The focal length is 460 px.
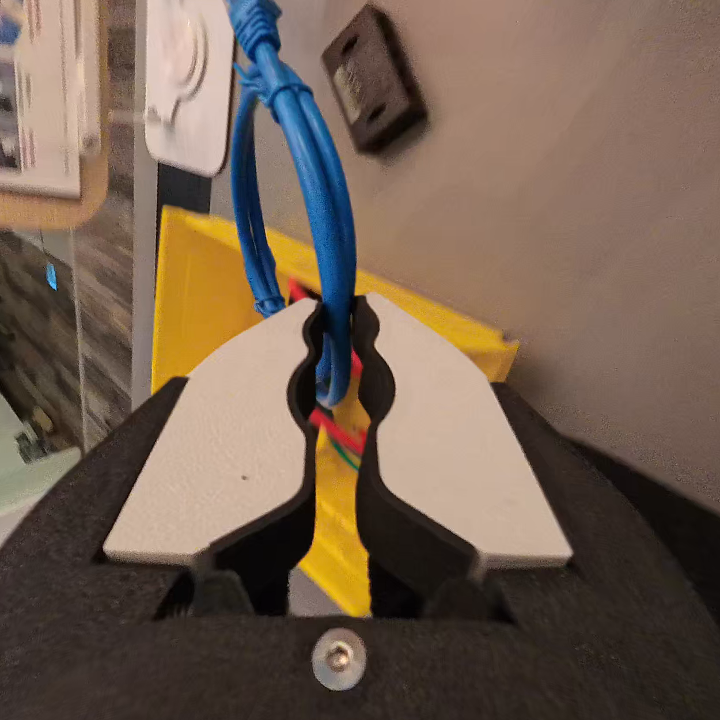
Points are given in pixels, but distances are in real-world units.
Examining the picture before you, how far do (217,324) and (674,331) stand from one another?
38.4 centimetres

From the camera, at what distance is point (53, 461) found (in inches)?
126.48

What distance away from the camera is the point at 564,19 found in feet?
0.85

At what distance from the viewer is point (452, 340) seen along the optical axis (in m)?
0.28

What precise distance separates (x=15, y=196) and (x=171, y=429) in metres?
0.41

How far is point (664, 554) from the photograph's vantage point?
0.07m

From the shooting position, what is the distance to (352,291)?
132 mm

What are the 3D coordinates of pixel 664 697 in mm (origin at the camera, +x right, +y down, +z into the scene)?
(33, 36, 54)

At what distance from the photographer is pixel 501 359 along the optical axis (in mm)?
286

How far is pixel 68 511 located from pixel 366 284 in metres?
0.29

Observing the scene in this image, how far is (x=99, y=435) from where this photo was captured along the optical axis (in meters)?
3.00

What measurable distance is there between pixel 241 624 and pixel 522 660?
31mm

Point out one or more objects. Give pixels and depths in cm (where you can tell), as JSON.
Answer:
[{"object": "bundled blue ethernet cord", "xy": [313, 163]}, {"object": "yellow bin", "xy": [205, 288], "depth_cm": 44.0}, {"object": "small black switch", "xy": [373, 79], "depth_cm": 31.7}]

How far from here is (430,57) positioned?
0.31 m

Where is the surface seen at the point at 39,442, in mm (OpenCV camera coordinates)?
(-2495, 622, 3557)
